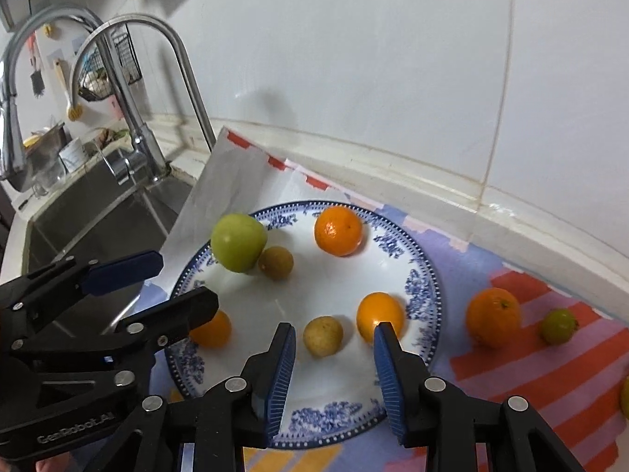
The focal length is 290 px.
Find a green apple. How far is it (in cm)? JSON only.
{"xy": [238, 237], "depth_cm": 21.8}
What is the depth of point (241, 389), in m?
0.07
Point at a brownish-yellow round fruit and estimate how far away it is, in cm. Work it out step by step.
Location: (323, 333)
Edges: (304, 342), (343, 330)
Size in pixels = √((343 - 304)² + (342 - 330)²) = 41 px
Real size ≈ 2.7 cm
Depth = focal length · real size / size in pixels = 290 · 2.7 / 41 = 19.1 cm
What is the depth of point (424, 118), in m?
0.20
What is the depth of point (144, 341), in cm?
9.0
